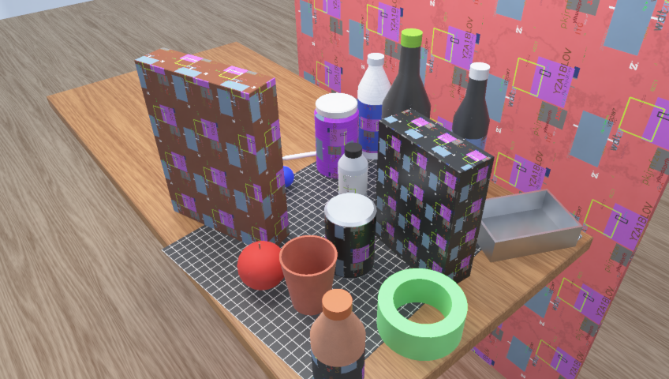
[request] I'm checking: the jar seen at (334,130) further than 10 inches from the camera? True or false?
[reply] true
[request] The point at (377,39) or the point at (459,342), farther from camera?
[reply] the point at (377,39)
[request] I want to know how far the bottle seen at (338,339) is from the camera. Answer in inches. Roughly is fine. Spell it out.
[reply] twenty inches
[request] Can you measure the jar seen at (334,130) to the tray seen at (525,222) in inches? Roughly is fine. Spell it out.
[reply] fourteen inches
